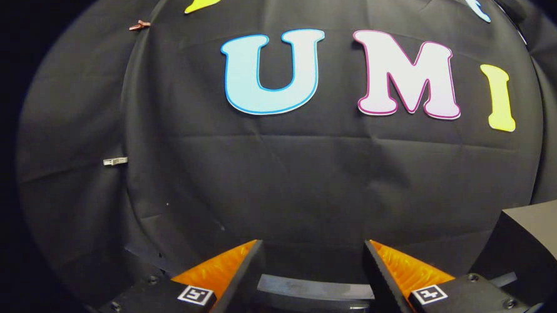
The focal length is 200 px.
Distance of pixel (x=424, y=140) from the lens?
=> ~48.5 cm.
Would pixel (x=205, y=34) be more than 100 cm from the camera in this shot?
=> No.
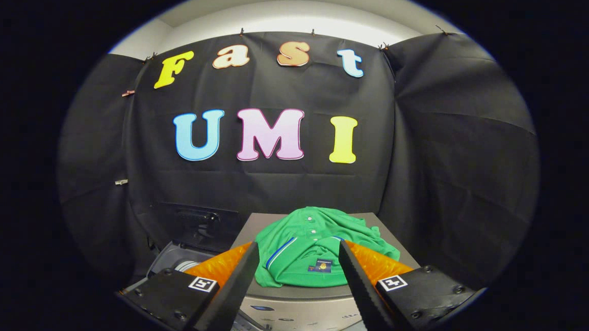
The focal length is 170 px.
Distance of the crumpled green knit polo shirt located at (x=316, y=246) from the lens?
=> ~25.8 cm.
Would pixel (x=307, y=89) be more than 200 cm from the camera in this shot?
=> No.
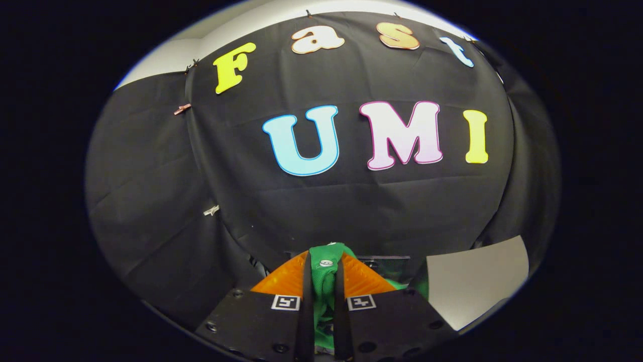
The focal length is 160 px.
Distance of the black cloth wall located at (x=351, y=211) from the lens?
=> ~77.2 cm.
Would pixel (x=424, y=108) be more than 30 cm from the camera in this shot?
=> Yes.
